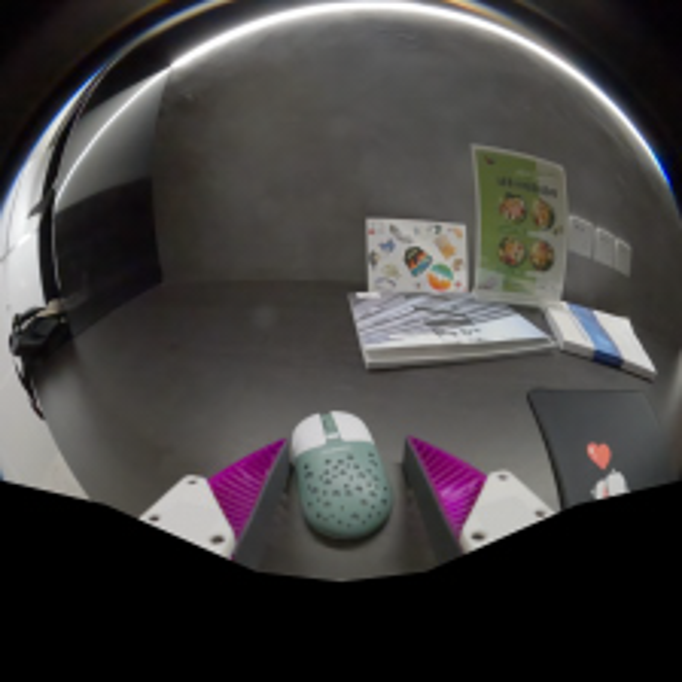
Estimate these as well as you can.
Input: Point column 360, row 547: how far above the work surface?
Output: It's 0.0cm up.
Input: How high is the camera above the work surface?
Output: The camera is at 17.5cm.
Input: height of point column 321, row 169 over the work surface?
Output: Its height is 26.7cm.
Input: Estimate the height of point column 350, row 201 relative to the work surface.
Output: It's 18.8cm up.
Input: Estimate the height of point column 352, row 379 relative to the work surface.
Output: Its height is 0.0cm.
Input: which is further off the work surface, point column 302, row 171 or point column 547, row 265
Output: Point column 302, row 171 is higher.
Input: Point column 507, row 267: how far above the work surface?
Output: Its height is 8.5cm.
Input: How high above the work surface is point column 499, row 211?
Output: Its height is 19.2cm.
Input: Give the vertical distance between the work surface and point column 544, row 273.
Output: Its height is 9.0cm.
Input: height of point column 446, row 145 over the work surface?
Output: It's 33.0cm up.
